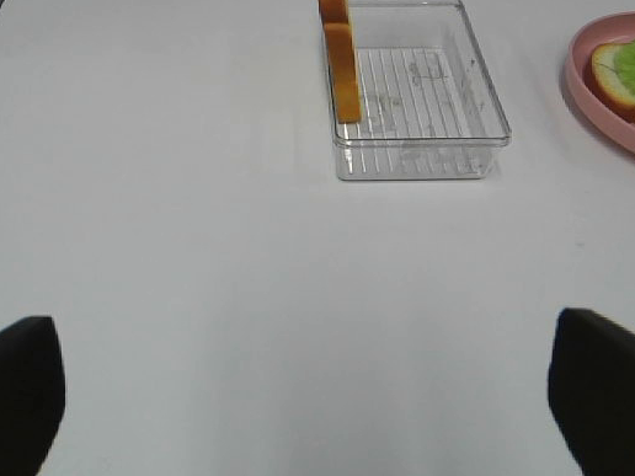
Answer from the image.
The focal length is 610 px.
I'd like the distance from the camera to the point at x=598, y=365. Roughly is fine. 11 cm
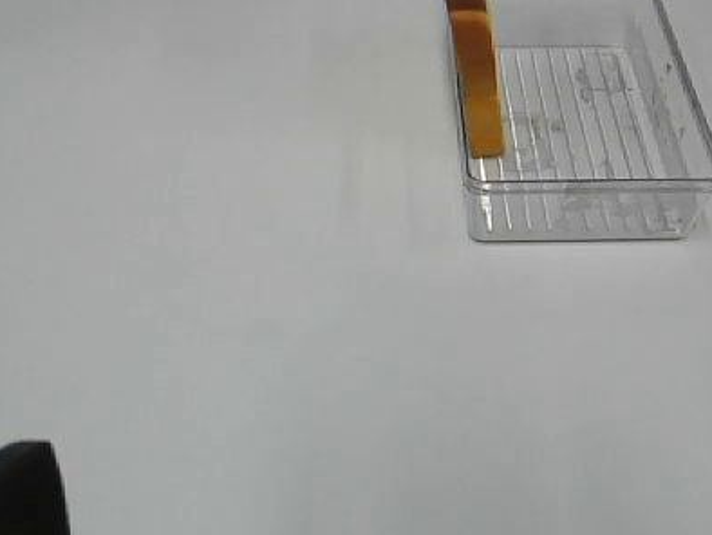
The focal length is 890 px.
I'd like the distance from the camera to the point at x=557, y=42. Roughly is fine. 59 cm
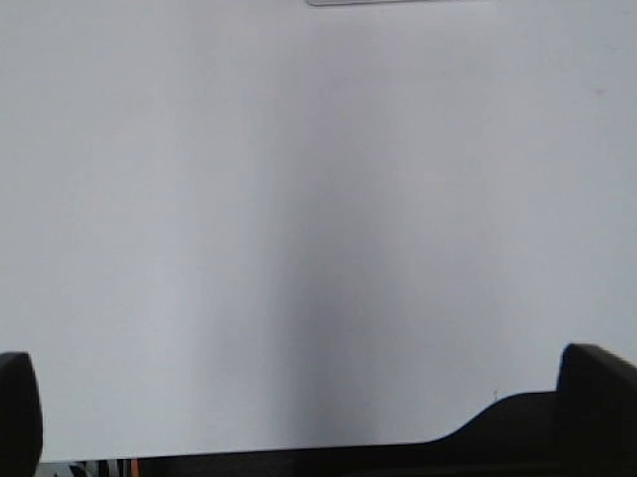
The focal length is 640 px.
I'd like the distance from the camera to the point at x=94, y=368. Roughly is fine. 35 cm
